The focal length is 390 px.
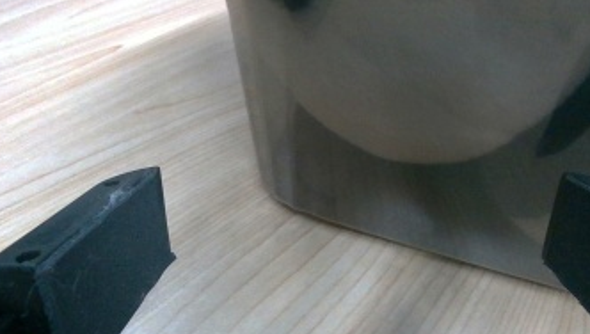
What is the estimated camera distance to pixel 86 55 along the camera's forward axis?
22.9cm

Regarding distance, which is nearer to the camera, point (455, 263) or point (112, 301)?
point (112, 301)

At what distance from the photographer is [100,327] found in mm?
69

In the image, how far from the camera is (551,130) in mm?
91

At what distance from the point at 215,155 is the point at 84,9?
160mm

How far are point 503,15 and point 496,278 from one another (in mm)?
109

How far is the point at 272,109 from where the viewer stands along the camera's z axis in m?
0.13

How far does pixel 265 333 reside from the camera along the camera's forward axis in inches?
5.21

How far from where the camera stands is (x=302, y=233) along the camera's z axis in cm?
15.8

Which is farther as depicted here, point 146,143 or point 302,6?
point 146,143

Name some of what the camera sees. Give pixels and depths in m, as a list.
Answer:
- box wall [445, 95]: 0.110 m

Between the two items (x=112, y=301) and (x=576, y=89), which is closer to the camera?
(x=112, y=301)

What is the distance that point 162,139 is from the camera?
189 millimetres

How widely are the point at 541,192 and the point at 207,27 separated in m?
0.22

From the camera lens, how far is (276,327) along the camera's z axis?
0.13 meters

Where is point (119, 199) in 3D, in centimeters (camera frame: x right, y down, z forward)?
(-3.3, 0.6, 7.5)

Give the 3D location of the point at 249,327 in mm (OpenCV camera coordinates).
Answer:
(-15, 55, 133)

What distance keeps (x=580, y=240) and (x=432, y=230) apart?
0.07 m
